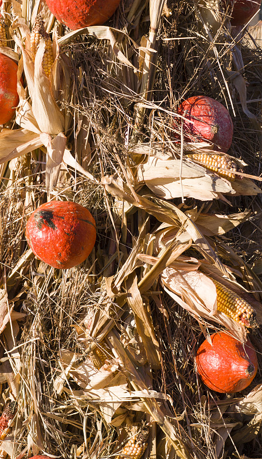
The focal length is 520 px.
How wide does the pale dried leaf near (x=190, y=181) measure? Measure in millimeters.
It's about 82 millimeters across.
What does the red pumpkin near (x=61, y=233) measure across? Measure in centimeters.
The red pumpkin near (x=61, y=233): about 15.8 centimeters.
